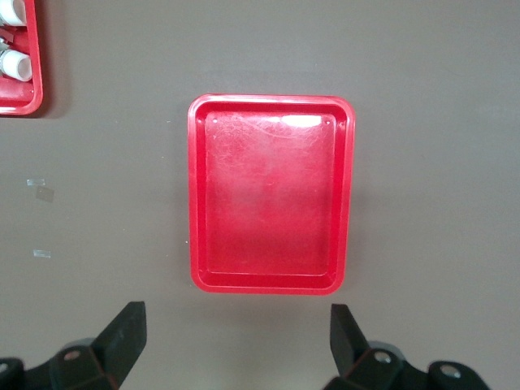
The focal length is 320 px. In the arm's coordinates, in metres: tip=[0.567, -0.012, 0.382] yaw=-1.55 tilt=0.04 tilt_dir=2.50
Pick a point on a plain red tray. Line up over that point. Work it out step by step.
Plain red tray: pixel (271, 193)
Going straight down, the gripper lands at: (258, 198)
Error right in the image: about 0.023 m
Error up in the image: about 0.009 m
Image right, in the arm's axes = (cos(yaw), sin(yaw)) = (cos(-1.55), sin(-1.55)) = (0.021, -1.000)
Image up, in the arm's axes = (-sin(yaw), cos(yaw)) = (1.000, 0.021)
Move = error right * image right + error up * image up = 0.023 * (0.021, -1.000) + 0.009 * (1.000, 0.021) = (0.009, -0.023) m
Goal = tip + move = (0.567, -0.012) + (0.009, -0.023) = (0.576, -0.035) m
Length of the move = sqrt(0.009^2 + (-0.023)^2) = 0.025 m
Lined up already (within 0.02 m)? 0.025 >= 0.02, so no
